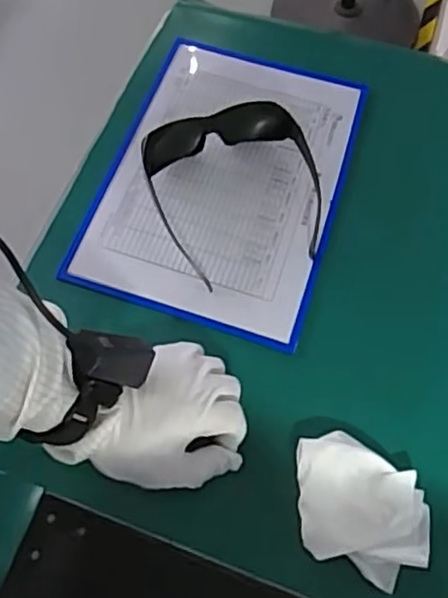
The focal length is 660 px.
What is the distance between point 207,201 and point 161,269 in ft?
0.274

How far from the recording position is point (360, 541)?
51.1 centimetres

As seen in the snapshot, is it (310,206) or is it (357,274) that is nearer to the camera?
(310,206)

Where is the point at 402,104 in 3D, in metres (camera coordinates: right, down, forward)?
(0.202, -0.219, 0.711)

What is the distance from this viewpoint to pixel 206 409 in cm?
51.0

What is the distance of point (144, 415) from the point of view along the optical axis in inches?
19.72

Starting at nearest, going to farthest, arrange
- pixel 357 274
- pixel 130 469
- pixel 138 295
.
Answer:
pixel 130 469 < pixel 138 295 < pixel 357 274

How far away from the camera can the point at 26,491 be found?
0.532 meters

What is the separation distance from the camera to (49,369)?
17.45 inches

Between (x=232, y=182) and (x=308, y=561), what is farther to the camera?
(x=232, y=182)

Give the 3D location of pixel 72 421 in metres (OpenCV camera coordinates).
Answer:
(-0.107, 0.083, 0.485)

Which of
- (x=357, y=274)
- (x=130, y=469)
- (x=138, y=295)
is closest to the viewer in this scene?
(x=130, y=469)

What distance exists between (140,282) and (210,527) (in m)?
0.205

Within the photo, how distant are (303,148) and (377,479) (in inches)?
11.88

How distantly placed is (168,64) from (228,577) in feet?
1.595

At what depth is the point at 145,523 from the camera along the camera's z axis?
529 mm

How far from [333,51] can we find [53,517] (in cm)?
54.0

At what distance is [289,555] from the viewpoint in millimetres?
517

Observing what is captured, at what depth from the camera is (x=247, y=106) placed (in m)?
0.611

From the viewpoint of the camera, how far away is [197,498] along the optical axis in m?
0.533

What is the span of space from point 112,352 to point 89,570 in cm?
16.4

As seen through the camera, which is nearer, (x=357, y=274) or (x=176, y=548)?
(x=176, y=548)

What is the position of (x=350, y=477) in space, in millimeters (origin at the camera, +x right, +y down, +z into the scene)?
(95, 129, 522)
